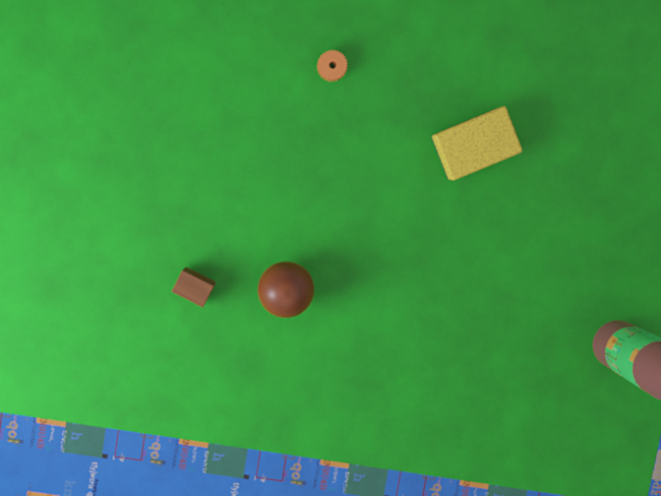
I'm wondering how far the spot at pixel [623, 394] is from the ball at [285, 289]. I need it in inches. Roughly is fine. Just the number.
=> 18
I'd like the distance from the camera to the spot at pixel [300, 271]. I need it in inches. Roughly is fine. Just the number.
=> 37
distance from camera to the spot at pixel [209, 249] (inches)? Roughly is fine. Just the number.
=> 38
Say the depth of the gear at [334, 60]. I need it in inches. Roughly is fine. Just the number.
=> 37
